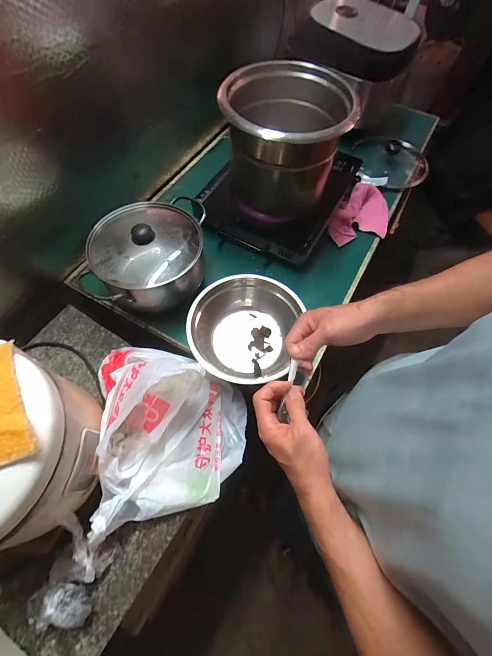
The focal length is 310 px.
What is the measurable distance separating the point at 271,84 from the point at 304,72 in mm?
73

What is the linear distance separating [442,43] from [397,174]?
3.663 feet

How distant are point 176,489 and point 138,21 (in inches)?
38.34

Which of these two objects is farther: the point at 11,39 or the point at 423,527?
the point at 11,39

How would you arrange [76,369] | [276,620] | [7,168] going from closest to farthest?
[7,168] < [76,369] < [276,620]

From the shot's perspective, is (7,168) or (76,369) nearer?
(7,168)

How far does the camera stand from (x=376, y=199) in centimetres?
88.0

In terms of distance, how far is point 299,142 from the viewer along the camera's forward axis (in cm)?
53.1

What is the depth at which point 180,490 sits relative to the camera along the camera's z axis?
0.511m

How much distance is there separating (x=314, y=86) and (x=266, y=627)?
1.586 m

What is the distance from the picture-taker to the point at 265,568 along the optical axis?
1.121m

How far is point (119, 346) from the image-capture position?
25.66 inches

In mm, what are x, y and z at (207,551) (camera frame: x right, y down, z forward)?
(-142, 819, 1126)

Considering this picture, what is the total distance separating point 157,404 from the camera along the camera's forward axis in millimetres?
544

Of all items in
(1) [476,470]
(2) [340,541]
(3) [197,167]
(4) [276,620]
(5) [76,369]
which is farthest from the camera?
(4) [276,620]

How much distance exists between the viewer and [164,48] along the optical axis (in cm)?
80.3

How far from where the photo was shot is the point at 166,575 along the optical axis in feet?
2.126

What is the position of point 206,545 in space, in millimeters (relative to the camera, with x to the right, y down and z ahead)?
(-146, 803, 1133)

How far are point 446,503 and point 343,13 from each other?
4.195ft

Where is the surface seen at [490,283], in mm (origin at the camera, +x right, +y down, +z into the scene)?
(304, -56, 382)

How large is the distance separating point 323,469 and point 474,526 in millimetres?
172

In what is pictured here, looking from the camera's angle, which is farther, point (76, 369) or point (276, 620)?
point (276, 620)

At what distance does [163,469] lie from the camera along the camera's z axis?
0.513 metres
